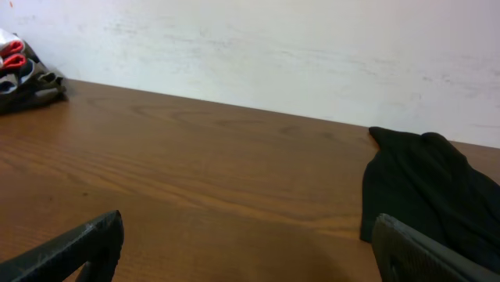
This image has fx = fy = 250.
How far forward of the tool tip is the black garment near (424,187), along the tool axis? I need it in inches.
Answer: 9.7 in forward.
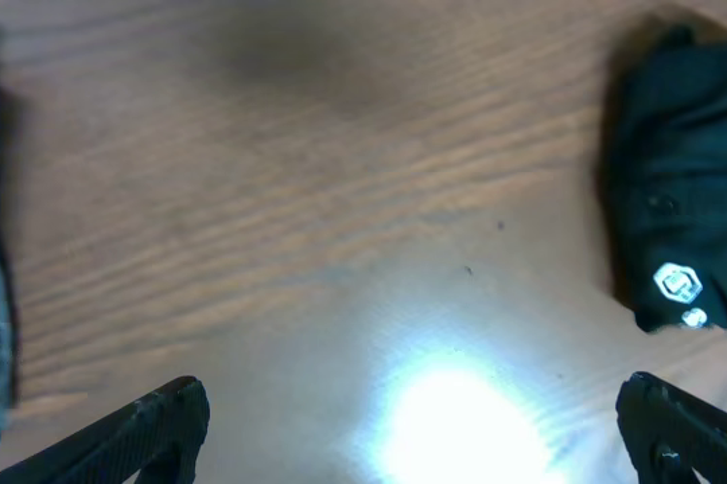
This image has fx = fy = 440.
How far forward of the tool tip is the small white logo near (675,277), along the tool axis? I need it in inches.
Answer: 6.3 in forward.
